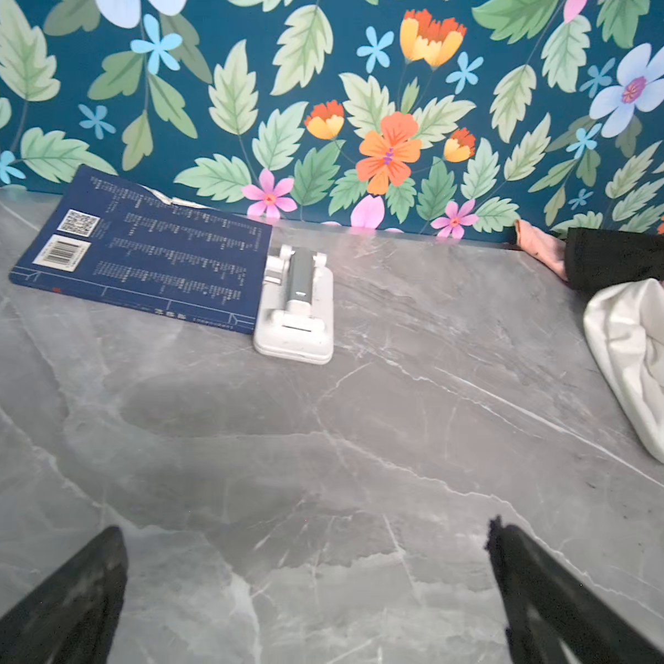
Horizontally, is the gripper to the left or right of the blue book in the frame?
right

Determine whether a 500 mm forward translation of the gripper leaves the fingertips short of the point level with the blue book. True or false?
false

